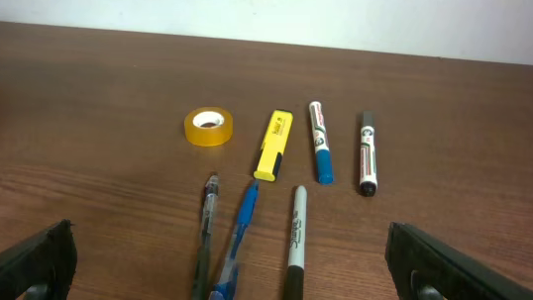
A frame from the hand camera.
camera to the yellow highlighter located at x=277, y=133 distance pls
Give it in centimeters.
roughly 37 cm
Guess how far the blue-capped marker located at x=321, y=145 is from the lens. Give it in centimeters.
roughly 35 cm
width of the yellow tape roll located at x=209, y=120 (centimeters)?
roughly 5 cm
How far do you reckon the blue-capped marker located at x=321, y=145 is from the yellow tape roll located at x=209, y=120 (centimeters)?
roughly 13 cm
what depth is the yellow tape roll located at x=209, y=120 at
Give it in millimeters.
roughly 384 mm
